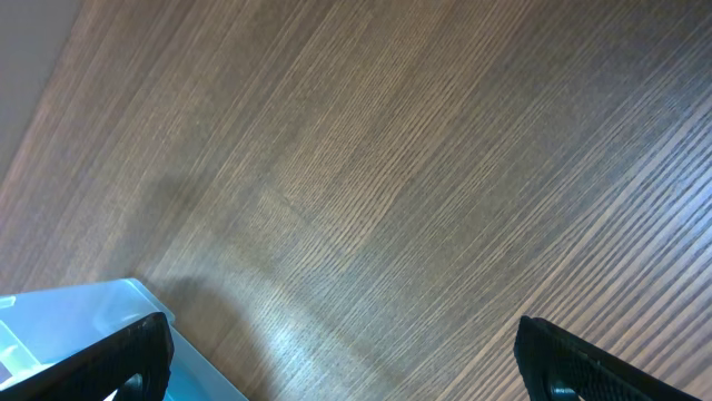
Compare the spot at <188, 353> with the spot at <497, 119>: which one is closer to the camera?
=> spot at <497, 119>
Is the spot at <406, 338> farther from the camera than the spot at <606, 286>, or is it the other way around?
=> spot at <406, 338>
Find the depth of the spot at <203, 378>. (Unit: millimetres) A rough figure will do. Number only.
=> 319
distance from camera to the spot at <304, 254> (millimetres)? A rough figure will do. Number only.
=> 307
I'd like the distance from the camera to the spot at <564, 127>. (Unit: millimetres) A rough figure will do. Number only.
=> 249
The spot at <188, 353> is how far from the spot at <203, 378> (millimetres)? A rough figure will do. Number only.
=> 28
